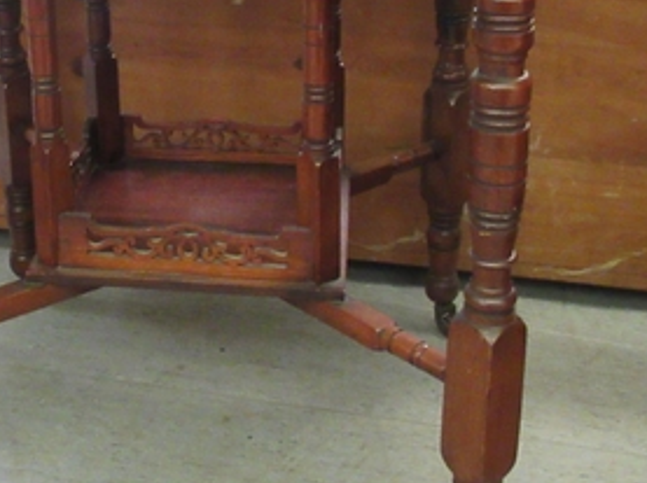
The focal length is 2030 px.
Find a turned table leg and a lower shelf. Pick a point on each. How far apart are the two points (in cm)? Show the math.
Turned table leg: at (498, 169), depth ≈ 154.5 cm
Lower shelf: at (190, 225), depth ≈ 180.5 cm
Gap across the image ≈ 23.8 cm
Depth gap = 180.5 − 154.5 = 26.0 cm
Distance = √(gap across the image² + depth gap²) = √(23.8² + 26.0²) = 35.2 cm
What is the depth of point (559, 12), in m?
2.053
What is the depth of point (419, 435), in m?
1.923
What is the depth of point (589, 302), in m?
2.166
